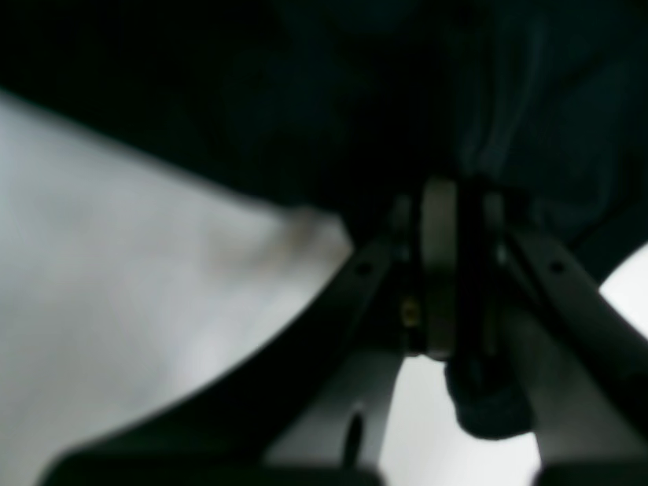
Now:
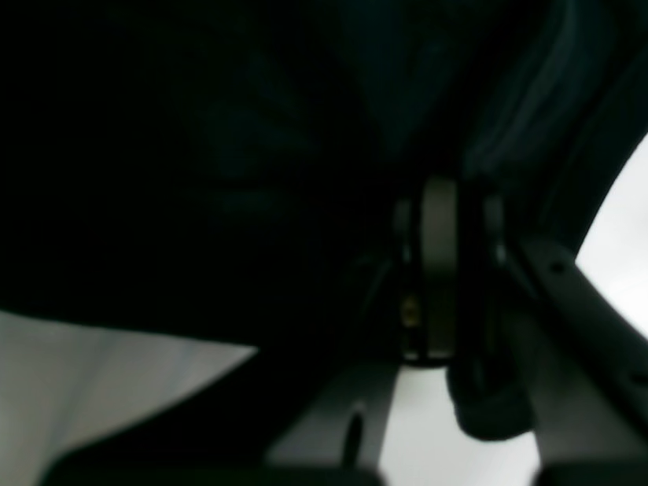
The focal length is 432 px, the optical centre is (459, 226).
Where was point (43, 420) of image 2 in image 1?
out of view
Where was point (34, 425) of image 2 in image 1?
out of view
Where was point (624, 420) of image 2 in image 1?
on the gripper
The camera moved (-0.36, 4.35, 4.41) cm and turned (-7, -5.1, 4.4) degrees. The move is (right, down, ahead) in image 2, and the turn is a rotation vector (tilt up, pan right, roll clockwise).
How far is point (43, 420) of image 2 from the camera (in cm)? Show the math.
Same point in image 1: out of view, so can't triangulate
Depth ≈ 12.8 cm
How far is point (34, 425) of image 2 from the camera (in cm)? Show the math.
Same point in image 1: out of view, so can't triangulate
Depth ≈ 12.8 cm
